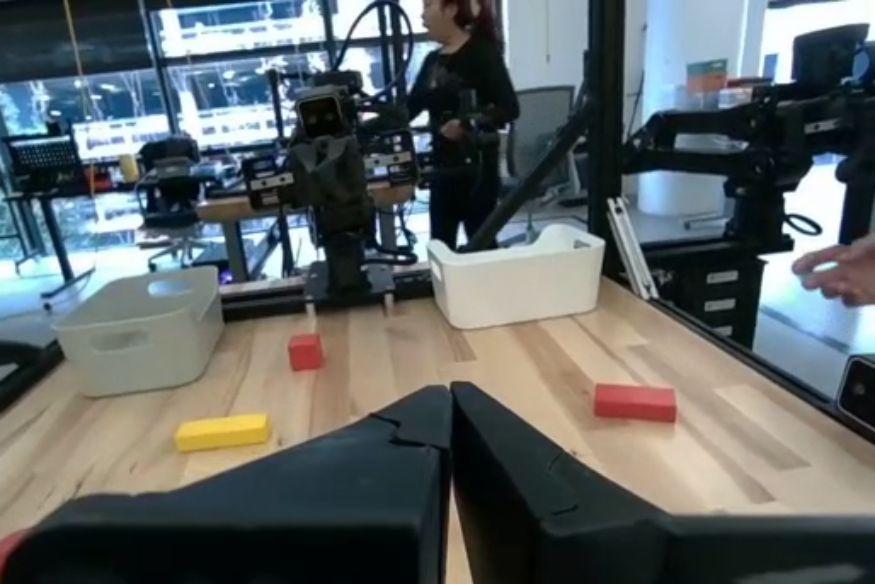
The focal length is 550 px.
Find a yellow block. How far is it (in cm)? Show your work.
Pixel: (239, 431)
Edge pixels: (175, 438), (268, 427)
Size in the image = √((268 − 175)² + (438 − 427)²) = 94 px
Physical size ≈ 7.7 cm
Depth = focal length × physical size / size in the image = 550 × 7.7 / 94 = 45.1 cm
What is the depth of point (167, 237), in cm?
354.2
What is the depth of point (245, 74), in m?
3.742
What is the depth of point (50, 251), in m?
4.049
